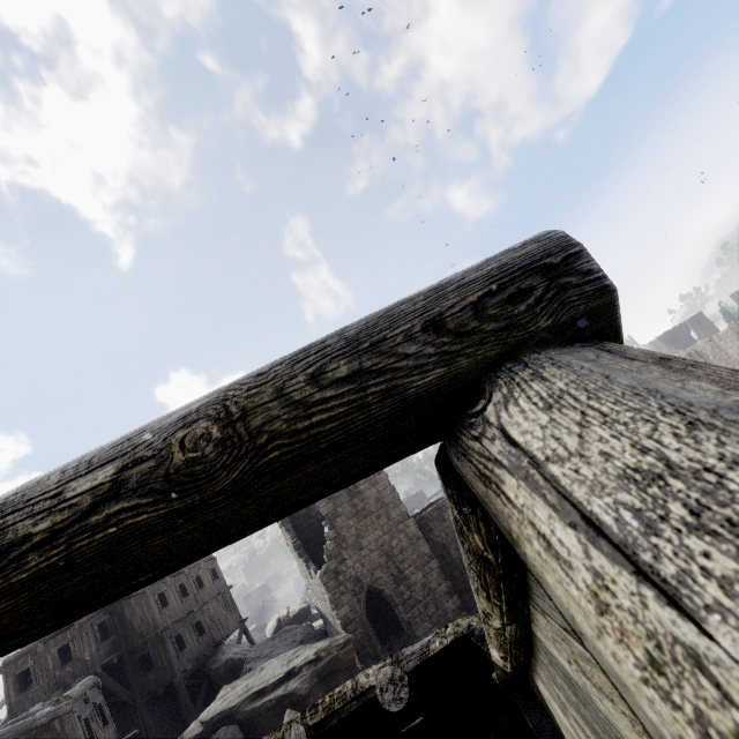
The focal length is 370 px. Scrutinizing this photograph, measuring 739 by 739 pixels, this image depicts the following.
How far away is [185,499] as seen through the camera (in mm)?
934

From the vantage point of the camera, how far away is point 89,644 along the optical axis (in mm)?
20328

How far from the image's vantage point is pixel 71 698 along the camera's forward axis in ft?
43.7

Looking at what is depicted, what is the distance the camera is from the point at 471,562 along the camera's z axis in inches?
58.9

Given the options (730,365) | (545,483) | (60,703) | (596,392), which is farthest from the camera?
(730,365)

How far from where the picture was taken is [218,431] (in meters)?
0.97

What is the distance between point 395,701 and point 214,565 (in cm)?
3377

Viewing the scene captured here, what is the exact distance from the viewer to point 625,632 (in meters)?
0.43

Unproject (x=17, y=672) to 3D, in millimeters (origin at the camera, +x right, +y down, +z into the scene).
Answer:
(-19150, 16509, 20125)

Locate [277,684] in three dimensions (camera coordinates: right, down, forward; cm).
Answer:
(-389, 1333, 1566)

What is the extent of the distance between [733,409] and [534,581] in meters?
1.06

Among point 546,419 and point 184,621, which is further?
point 184,621

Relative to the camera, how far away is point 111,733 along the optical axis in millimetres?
15781

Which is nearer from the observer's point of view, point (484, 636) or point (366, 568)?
point (484, 636)

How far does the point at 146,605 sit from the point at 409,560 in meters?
16.6

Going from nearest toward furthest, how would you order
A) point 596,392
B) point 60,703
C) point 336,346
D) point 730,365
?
point 596,392, point 336,346, point 60,703, point 730,365

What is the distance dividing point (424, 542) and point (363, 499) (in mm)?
4196

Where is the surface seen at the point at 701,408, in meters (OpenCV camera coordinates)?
(0.45, 0.05, 0.51)

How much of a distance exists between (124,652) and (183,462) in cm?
2971

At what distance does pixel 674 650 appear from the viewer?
374mm

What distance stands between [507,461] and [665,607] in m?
0.33

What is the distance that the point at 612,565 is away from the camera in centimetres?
46

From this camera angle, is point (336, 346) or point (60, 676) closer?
point (336, 346)
